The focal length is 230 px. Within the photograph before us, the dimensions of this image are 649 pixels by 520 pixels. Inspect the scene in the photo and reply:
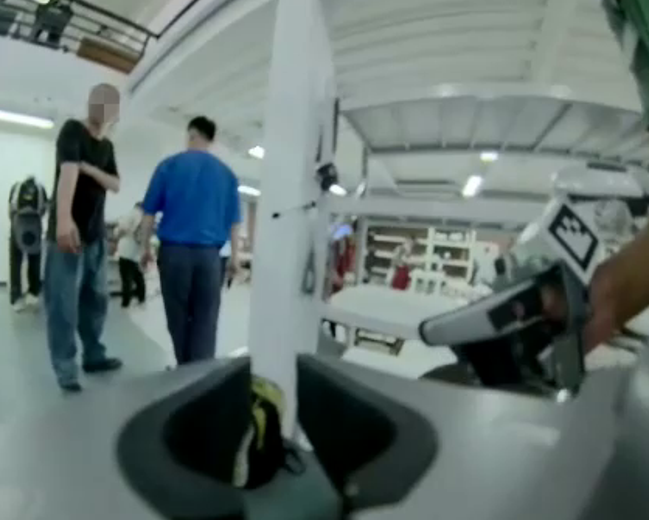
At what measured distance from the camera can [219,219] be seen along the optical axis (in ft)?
3.703

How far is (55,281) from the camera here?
683 mm

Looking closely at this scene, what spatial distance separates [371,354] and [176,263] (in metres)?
1.242

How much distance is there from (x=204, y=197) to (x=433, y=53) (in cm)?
213.0

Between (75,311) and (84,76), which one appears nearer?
(75,311)

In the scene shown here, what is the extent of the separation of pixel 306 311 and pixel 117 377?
1.341 meters

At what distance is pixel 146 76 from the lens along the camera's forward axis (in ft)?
5.105

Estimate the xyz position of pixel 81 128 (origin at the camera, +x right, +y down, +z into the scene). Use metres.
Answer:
(-1.169, -0.655, 0.651)

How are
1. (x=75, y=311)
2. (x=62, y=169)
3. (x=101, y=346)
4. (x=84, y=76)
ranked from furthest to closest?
(x=84, y=76) > (x=101, y=346) > (x=75, y=311) > (x=62, y=169)

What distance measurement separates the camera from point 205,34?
110.3cm

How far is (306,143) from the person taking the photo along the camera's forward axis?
84.2 centimetres

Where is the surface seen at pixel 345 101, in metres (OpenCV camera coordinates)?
(0.111, -0.645, 0.853)

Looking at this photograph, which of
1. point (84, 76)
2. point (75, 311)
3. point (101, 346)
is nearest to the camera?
point (75, 311)

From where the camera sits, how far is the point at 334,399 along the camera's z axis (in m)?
0.081

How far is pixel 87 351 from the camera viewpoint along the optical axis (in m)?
0.976

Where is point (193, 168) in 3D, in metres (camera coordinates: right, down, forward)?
(-0.649, -0.465, 0.995)

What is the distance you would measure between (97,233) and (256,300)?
1.000 metres

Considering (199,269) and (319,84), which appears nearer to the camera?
(319,84)

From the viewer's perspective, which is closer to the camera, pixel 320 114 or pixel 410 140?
pixel 320 114

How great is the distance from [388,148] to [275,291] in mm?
1079

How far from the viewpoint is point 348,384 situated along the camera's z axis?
7.9cm

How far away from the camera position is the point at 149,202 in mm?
942

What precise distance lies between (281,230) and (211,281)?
0.546 metres
